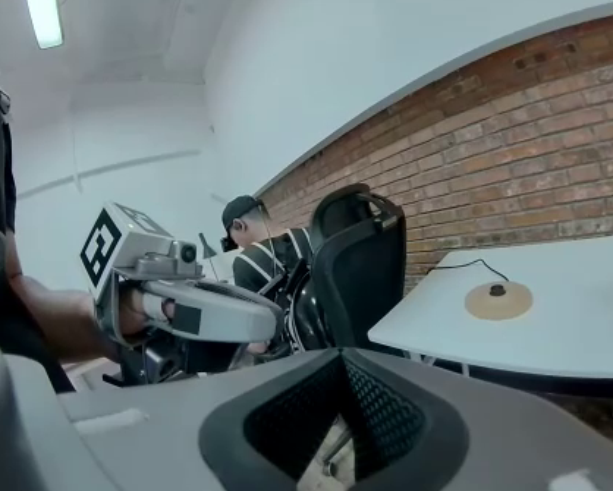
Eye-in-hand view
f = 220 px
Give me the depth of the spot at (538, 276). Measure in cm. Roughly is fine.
About 39 cm.

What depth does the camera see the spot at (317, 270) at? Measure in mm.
488 mm.

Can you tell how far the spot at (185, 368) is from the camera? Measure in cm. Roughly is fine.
It's 19 cm away.

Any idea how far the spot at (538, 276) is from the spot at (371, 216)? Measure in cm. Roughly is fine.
It comes to 51 cm.

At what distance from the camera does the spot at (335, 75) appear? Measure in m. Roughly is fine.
0.90 m from the camera.

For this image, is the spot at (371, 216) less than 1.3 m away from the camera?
yes

